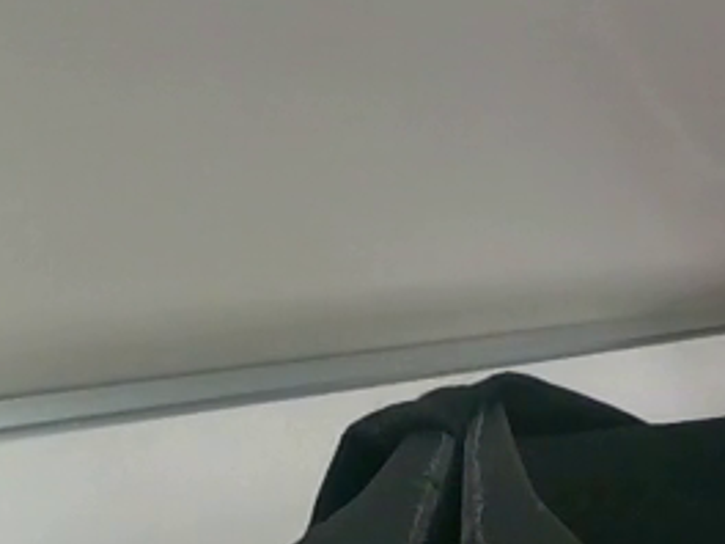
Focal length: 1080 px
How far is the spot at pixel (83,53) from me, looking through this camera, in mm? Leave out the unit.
530
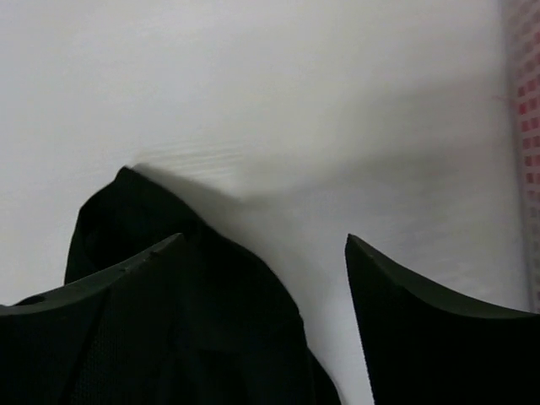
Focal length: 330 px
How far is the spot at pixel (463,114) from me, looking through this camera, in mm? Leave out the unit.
215
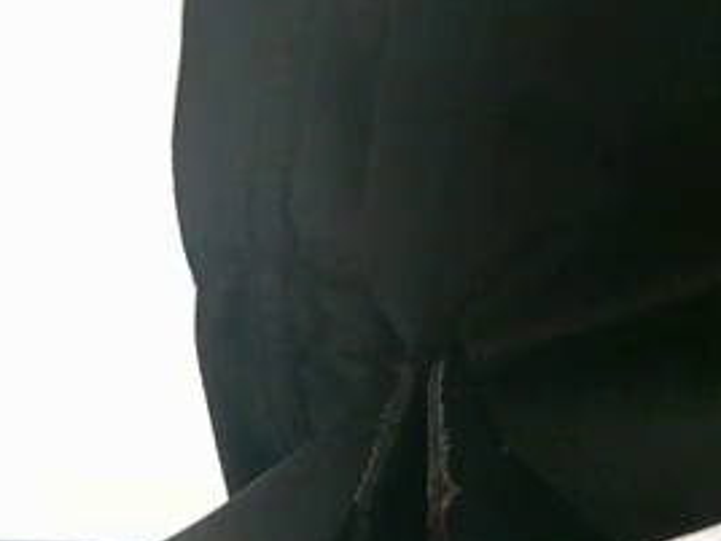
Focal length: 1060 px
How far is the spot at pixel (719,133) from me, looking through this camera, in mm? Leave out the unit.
152
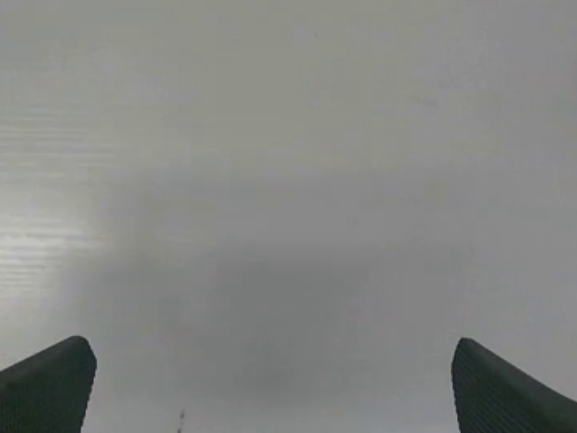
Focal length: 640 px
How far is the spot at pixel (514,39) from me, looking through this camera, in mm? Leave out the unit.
406
